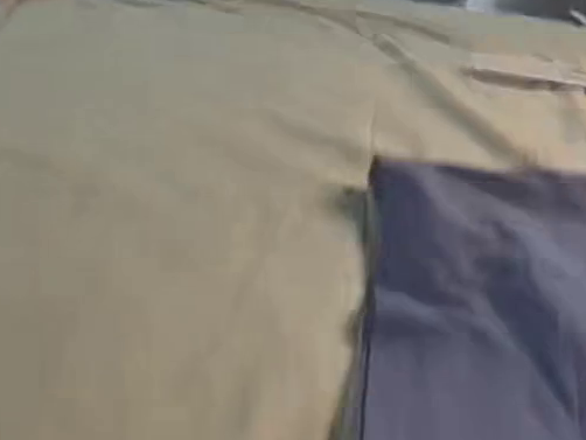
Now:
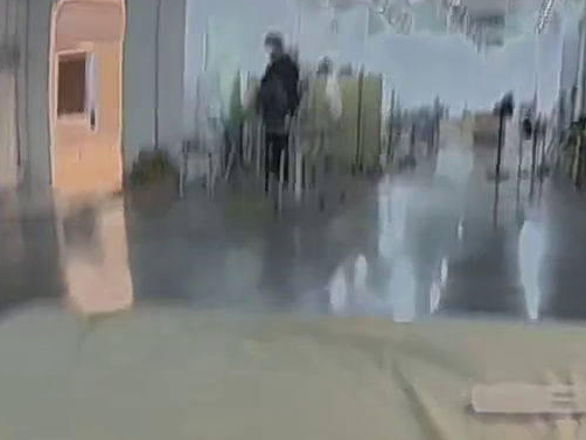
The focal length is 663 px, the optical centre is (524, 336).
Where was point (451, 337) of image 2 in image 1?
[436, 16]
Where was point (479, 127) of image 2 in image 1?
out of view
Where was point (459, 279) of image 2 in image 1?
hidden
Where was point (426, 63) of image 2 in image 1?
out of view
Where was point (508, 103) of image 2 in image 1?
out of view
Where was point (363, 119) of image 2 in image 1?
out of view
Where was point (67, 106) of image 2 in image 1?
out of view
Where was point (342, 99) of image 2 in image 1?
out of view
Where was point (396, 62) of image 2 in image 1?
out of view
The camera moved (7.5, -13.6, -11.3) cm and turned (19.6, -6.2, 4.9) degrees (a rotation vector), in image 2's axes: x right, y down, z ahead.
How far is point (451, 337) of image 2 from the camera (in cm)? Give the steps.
Same point in image 1: (436, 16)
Lens distortion: too large to triangulate
Depth by eye ≈ 113.5 cm
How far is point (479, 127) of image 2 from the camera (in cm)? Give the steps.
Same point in image 1: out of view, so can't triangulate
Depth by eye ≈ 724.7 cm
